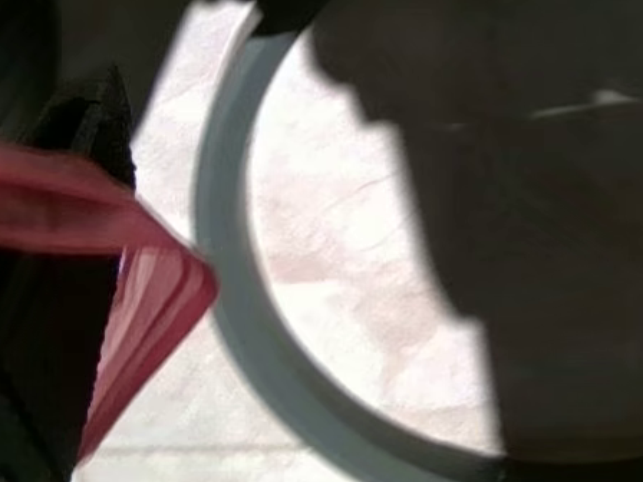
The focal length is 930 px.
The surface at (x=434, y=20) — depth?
Estimated at 25.2 centimeters.
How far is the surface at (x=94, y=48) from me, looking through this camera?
That's 26.5 centimeters.
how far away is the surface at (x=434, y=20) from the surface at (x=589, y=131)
About 5.9 centimeters, straight-line.
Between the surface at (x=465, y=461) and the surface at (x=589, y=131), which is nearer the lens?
The nearer one is the surface at (x=589, y=131).
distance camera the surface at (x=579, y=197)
I'd estimate 28.5 centimeters.
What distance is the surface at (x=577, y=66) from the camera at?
About 25.7 centimeters from the camera.
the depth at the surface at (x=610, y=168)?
I'd say 27.7 centimeters.
